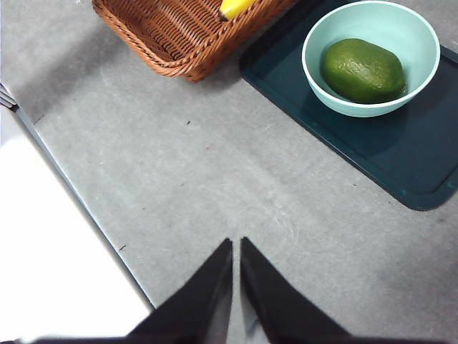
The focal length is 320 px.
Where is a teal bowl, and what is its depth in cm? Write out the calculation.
Position in the image: (421, 67)
Endpoints: (311, 86), (431, 26)
Apparent span = √((431 − 311)² + (86 − 26)²) = 134 px
True span ≈ 12.0 cm
Distance from the camera = focal length × true span ÷ apparent span = 320 × 12.0 ÷ 134 = 28.7 cm
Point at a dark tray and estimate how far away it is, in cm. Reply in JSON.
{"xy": [401, 158], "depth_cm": 31.5}
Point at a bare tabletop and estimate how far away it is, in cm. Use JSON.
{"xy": [214, 187], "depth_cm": 34.7}
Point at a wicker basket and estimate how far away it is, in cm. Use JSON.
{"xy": [179, 36], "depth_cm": 42.4}
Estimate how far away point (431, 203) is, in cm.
29.3
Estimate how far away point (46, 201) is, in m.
0.384
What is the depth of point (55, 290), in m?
0.343
